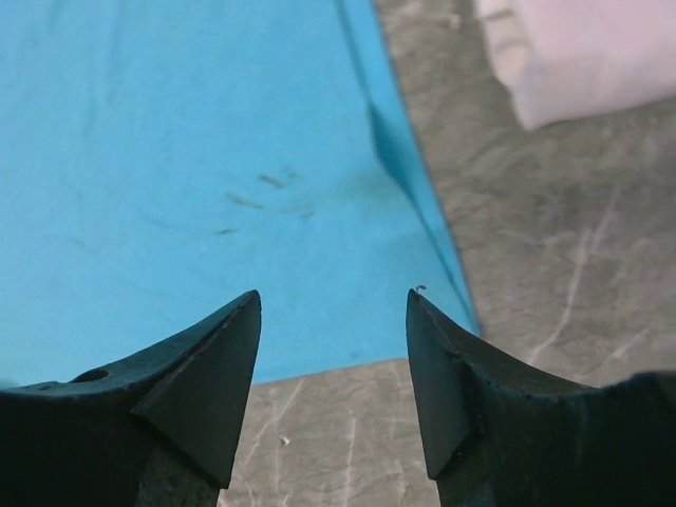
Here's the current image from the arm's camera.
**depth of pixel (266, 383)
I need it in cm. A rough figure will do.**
27 cm

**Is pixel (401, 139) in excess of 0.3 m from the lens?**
no

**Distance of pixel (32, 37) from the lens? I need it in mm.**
233 mm

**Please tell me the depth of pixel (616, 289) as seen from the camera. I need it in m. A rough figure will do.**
0.19 m

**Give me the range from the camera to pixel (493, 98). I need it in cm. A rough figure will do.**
18 cm

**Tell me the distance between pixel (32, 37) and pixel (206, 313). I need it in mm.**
186 mm

